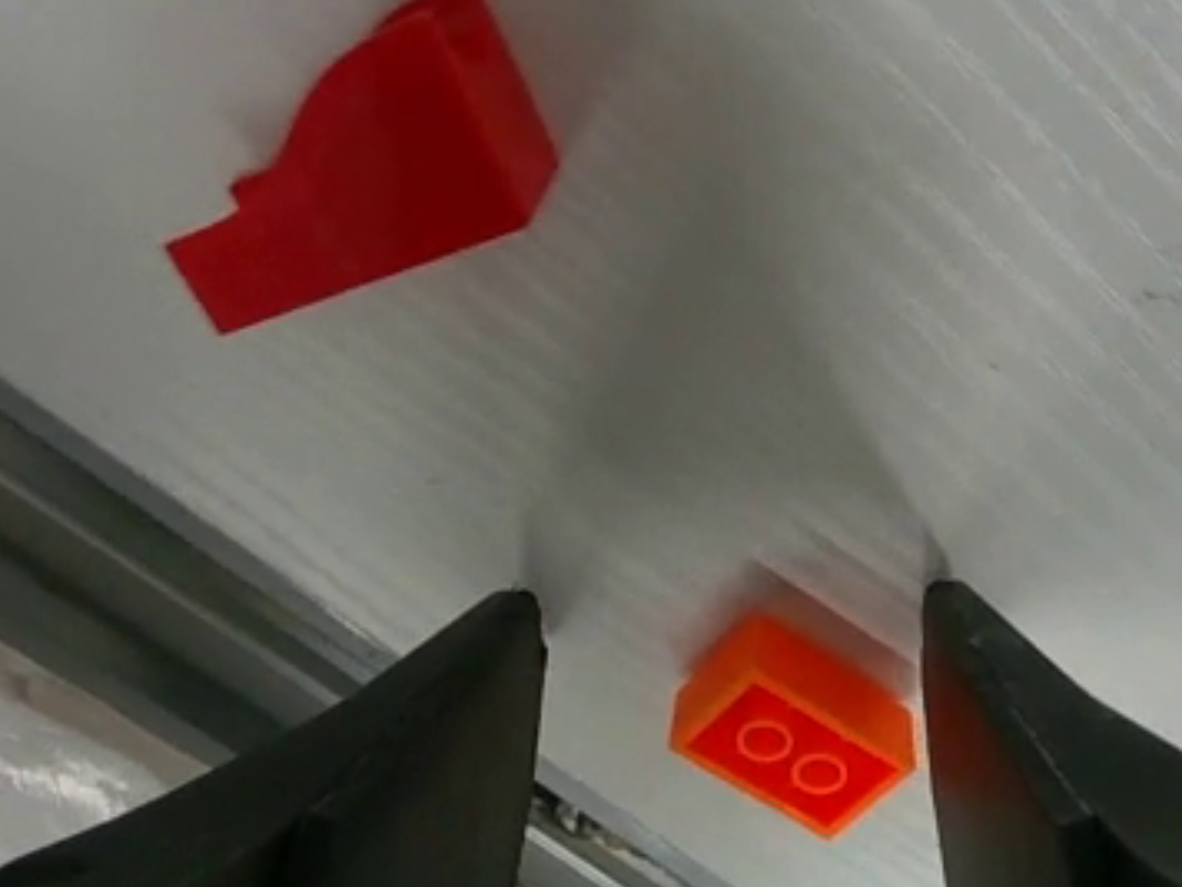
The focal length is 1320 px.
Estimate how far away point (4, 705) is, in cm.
16.4
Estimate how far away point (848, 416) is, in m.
0.138
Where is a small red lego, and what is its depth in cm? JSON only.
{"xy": [420, 154], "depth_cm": 10.9}
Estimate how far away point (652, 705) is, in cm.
16.2
